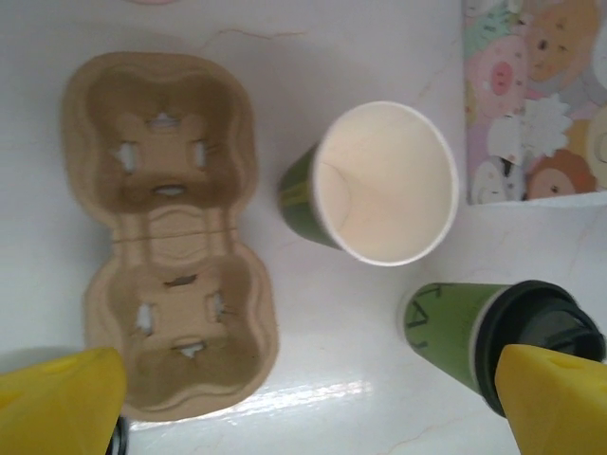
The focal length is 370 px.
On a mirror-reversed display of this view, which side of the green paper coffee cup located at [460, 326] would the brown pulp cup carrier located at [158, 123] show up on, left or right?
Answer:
Right.
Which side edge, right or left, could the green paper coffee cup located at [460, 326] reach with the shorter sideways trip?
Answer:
Right.
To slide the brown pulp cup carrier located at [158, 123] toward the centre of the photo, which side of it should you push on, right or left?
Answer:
Left.
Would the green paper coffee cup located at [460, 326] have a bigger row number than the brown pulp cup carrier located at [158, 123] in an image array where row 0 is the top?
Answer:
Yes.
